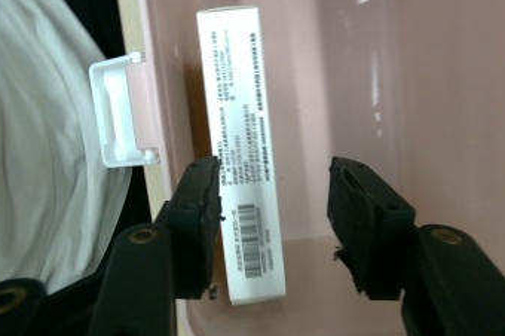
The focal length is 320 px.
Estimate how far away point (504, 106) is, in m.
0.148
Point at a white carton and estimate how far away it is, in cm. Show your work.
Pixel: (241, 133)
Endpoints: (227, 8), (259, 301)
Size in pixels = sqrt((259 - 227)^2 + (301 - 8)^2) = 295 px
Real size: about 13.7 cm
Distance from the camera = focal length * real size / size in pixels = 320 * 13.7 / 295 = 14.9 cm
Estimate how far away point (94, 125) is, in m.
0.269
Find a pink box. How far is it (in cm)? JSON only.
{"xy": [413, 95], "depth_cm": 23.4}
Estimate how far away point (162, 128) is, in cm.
11.7
